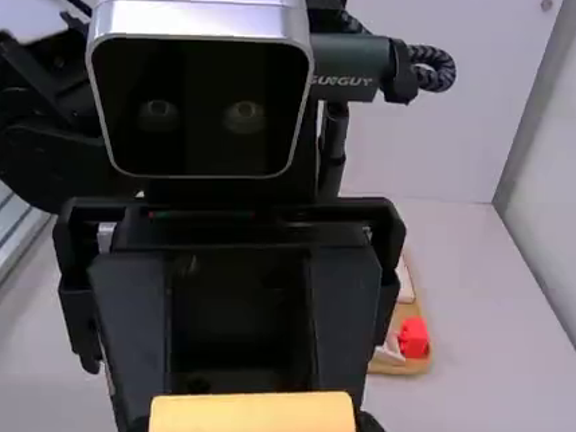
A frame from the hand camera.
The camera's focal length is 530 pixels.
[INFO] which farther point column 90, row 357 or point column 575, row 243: Point column 575, row 243.
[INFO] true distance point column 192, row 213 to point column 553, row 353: 58.8 cm.
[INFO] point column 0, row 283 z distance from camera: 59.1 cm.
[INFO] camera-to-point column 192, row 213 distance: 14.9 cm.
